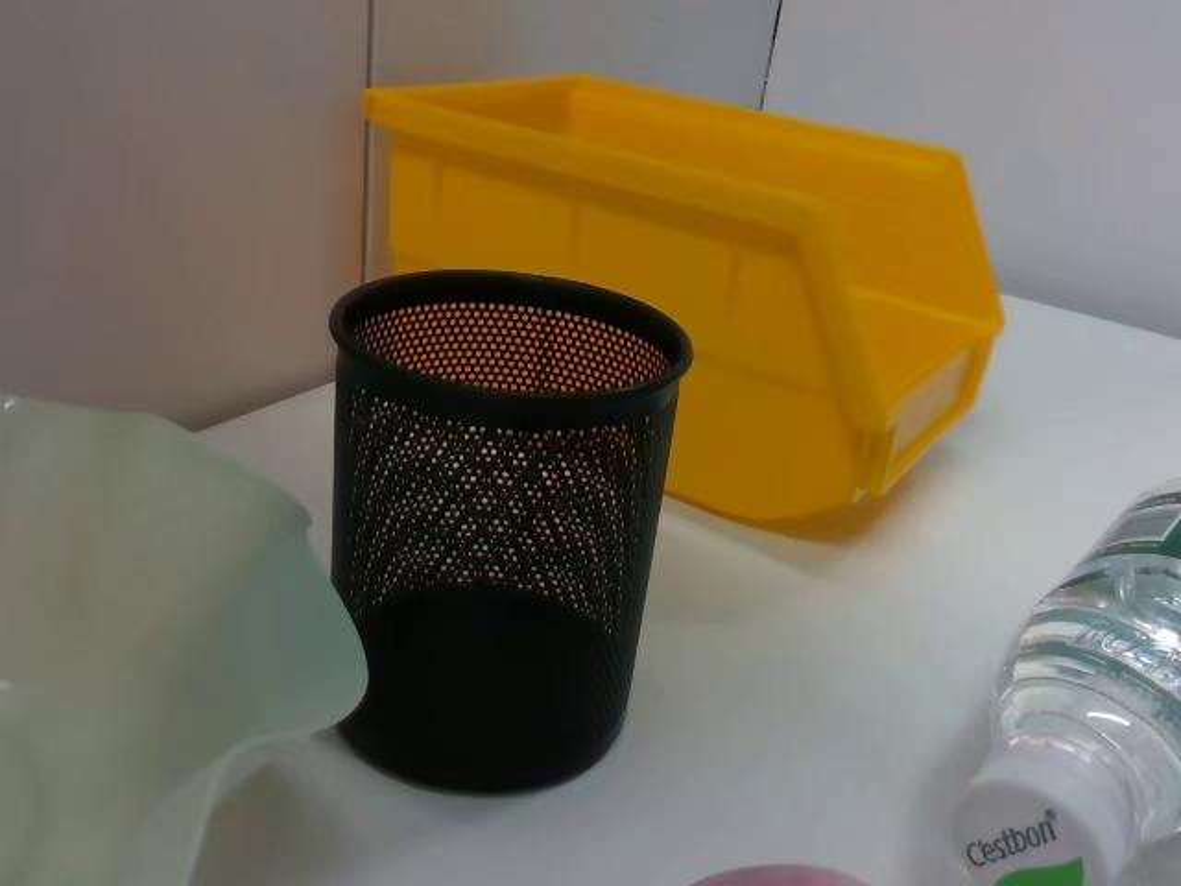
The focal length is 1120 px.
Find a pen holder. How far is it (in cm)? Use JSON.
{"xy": [501, 536], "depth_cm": 24.1}
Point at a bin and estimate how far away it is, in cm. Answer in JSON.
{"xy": [739, 314], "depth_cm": 36.1}
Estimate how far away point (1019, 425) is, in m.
0.513
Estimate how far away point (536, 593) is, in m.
0.250
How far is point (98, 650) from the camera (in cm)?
28.2
